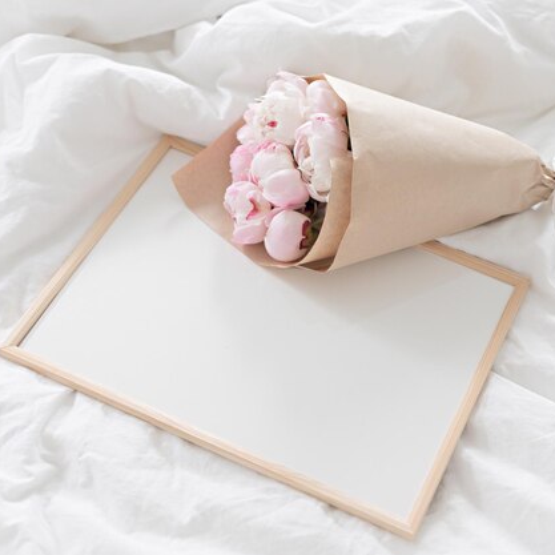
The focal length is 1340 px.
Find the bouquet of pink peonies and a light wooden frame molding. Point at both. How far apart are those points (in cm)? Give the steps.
Bouquet of pink peonies: pixel (374, 176), depth ≈ 134.9 cm
Light wooden frame molding: pixel (225, 447), depth ≈ 132.2 cm
Gap across the image ≈ 30.7 cm
Depth gap = 134.9 − 132.2 = 2.7 cm
Distance = √(gap across the image² + depth gap²) = √(30.7² + 2.7²) = 30.8 cm
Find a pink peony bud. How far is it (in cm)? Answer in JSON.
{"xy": [320, 151], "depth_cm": 134.7}
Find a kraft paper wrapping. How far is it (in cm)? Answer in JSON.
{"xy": [393, 180], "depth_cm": 136.0}
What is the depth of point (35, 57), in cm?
149.5
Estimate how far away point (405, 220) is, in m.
1.383
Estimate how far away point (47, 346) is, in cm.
138.2
